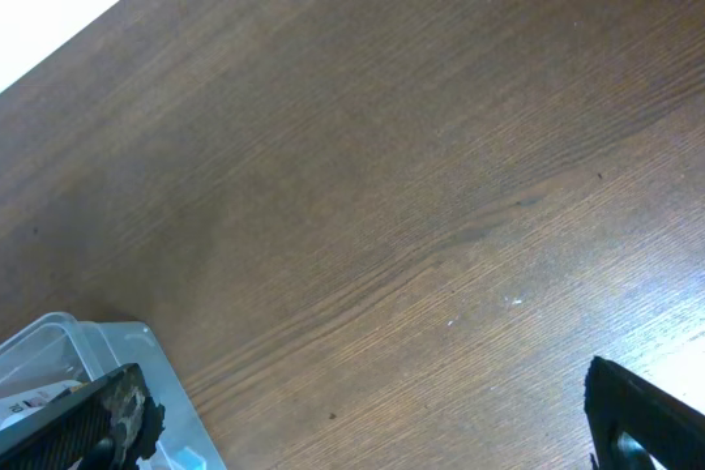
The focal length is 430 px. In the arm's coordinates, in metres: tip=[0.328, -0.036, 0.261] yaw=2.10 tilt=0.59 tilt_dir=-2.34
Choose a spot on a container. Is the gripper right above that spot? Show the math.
Container: pixel (64, 347)
Going straight down, the gripper lands at: (409, 319)
Error right in the image ≈ -0.261 m
Error up in the image ≈ -0.022 m
Image right, in the arm's axes = (cos(yaw), sin(yaw)) = (cos(2.10), sin(2.10)) = (-0.505, 0.863)
Image up, in the arm's axes = (-sin(yaw), cos(yaw)) = (-0.863, -0.505)
Move = error right × image right + error up × image up = -0.261 × (-0.505, 0.863) + (-0.022) × (-0.863, -0.505) = (0.151, -0.214) m
New position = tip + move = (0.328, -0.036) + (0.151, -0.214) = (0.479, -0.250) m
Distance to move = √(0.151² + (-0.214)²) = 0.262 m
Lined up (within 0.02 m)? 0.262 ≥ 0.02, so no
